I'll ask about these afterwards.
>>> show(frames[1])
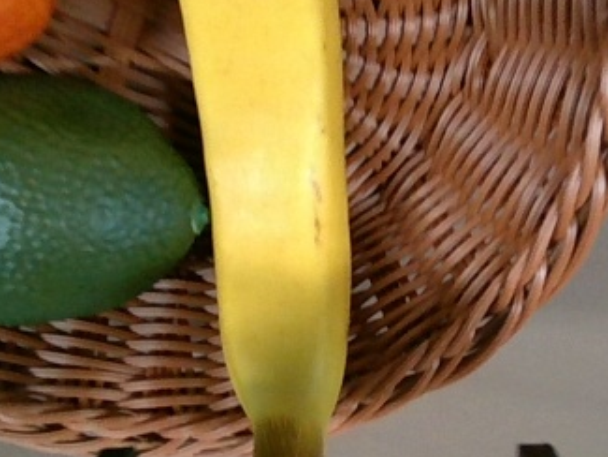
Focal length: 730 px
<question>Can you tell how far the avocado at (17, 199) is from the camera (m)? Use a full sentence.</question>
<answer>The range from the camera to the avocado at (17, 199) is 0.174 m.</answer>
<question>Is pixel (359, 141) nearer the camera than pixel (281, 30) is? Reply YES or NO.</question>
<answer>NO</answer>
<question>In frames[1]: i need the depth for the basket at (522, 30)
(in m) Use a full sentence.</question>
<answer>The camera is separated from the basket at (522, 30) by 0.178 m.</answer>
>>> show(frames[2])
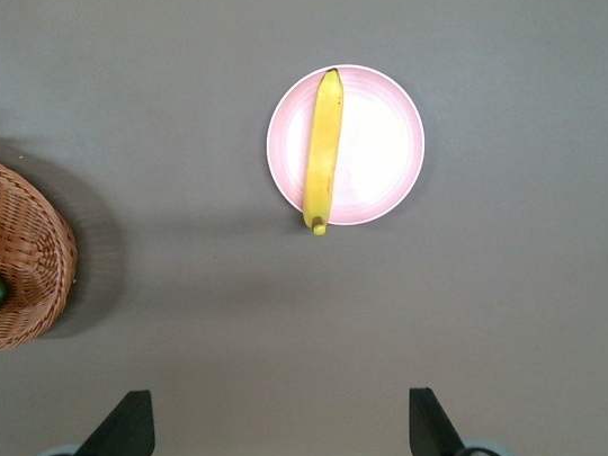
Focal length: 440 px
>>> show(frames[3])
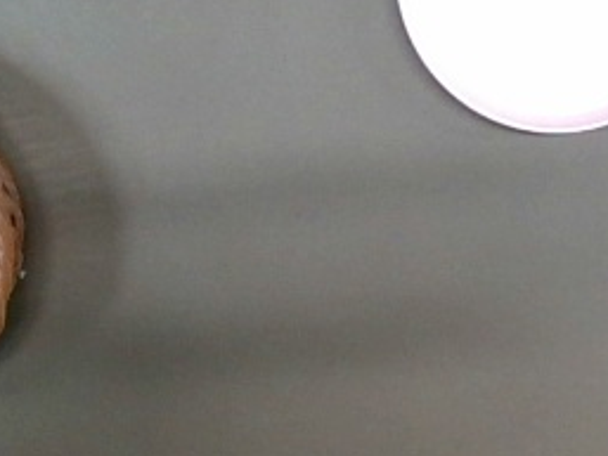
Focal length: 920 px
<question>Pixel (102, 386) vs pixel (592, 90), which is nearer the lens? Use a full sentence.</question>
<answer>Measured from the camera, the closer of pixel (102, 386) and pixel (592, 90) is pixel (592, 90).</answer>
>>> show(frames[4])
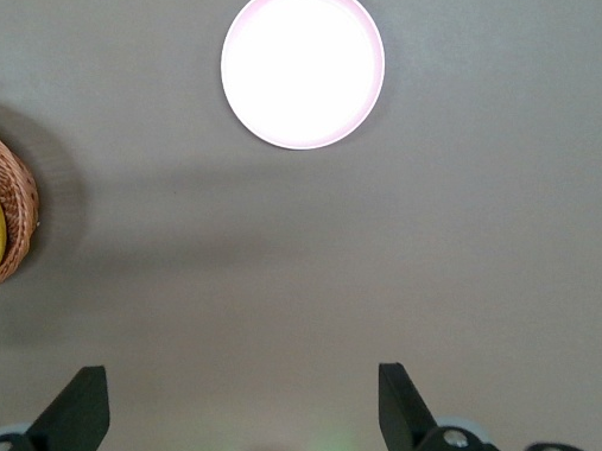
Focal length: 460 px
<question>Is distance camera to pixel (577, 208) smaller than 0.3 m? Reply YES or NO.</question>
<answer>NO</answer>
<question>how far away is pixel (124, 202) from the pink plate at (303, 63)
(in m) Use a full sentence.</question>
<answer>The real-world distance between the pink plate at (303, 63) and pixel (124, 202) is approximately 0.303 m.</answer>
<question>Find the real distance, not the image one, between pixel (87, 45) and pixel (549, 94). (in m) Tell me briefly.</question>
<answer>Straight-line distance, pixel (87, 45) to pixel (549, 94): 0.584 m.</answer>
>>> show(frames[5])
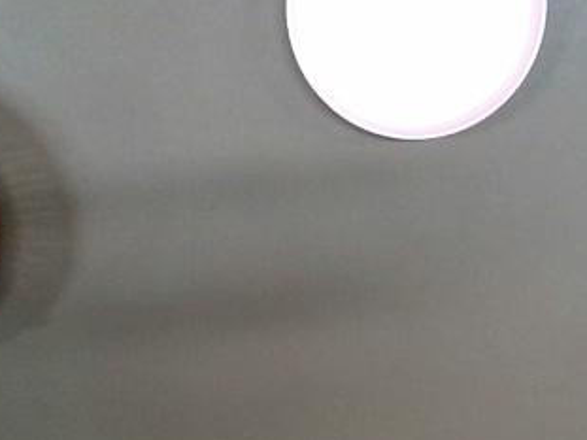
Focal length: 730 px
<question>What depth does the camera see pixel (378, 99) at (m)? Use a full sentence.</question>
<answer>From where the picture was taken, pixel (378, 99) is about 0.579 m away.</answer>
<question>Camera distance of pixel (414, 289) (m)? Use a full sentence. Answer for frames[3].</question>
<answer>Seen from the camera, pixel (414, 289) lies at a depth of 0.623 m.</answer>
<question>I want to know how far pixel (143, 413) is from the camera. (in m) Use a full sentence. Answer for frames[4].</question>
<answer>From the look of it, pixel (143, 413) is 0.707 m from the camera.</answer>
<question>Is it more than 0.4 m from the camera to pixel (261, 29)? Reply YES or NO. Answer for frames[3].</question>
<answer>YES</answer>
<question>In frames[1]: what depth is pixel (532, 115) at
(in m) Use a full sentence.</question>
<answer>Looking through the camera, pixel (532, 115) is about 0.175 m away.</answer>
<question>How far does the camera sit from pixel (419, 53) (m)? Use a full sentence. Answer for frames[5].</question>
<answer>The camera is separated from pixel (419, 53) by 0.567 m.</answer>
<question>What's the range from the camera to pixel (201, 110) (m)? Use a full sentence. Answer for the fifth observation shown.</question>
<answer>The distance from the camera to pixel (201, 110) is 0.615 m.</answer>
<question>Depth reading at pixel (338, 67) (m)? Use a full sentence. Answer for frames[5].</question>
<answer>Pixel (338, 67) has a depth from the camera of 0.577 m.</answer>
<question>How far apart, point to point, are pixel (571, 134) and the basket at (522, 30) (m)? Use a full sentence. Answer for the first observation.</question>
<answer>As the crow flies, pixel (571, 134) to the basket at (522, 30) is 0.032 m.</answer>
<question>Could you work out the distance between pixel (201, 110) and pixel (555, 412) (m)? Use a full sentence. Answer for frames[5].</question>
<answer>The distance separating pixel (201, 110) and pixel (555, 412) is roughly 0.404 m.</answer>
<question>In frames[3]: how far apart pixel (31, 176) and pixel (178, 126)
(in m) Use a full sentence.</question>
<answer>Going straight from pixel (31, 176) to pixel (178, 126) covers 0.111 m.</answer>
